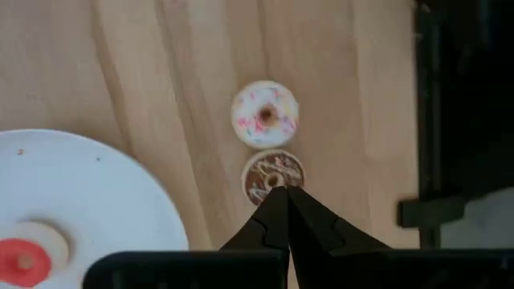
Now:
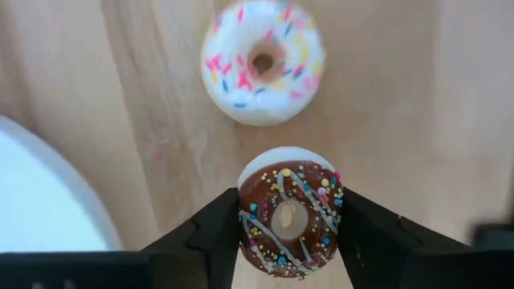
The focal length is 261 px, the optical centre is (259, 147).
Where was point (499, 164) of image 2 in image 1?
[407, 161]
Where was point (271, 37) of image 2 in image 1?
[270, 104]
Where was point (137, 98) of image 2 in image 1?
[194, 138]
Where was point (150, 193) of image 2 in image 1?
[201, 194]
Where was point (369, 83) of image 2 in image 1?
[325, 120]
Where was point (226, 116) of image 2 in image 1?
[248, 147]
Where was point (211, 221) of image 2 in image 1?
on the gripper
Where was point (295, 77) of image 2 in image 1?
[284, 122]
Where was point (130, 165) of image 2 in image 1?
[189, 178]
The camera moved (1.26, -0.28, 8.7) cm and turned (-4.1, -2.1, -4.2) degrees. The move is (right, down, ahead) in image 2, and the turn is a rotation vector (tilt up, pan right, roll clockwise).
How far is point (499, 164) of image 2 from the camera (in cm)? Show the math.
Same point in image 1: (407, 161)
Lens distortion: small
With the camera's turn undone = (407, 161) rotated by (4.1, 2.1, 4.2) degrees = (419, 154)
Disparity in x = 419 - 499 = -80 px
Pixels from centre = 419 - 259 = 160 px
Depth = (focal length * move right - pixels from centre * move ahead) / disparity = (261 * 1.26 - 160 * 8.7) / (-80) = (328.86 - 1392) / (-80) = -1063.14 / (-80) = 13.3 cm
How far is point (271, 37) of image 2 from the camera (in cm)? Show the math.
Same point in image 1: (270, 104)
Lens distortion: small
With the camera's turn undone = (270, 104) rotated by (4.1, 2.1, 4.2) degrees = (284, 86)
Disparity in y = 86 - 37 = 49 px
Pixels from centre = 86 - 147 = -61 px
Depth = (focal length * move down - pixels from centre * move ahead) / disparity = (261 * (-0.28) - (-61) * 8.7) / 49 = (-73.08 - (-530.7)) / 49 = 457.62 / 49 = 9.3 cm
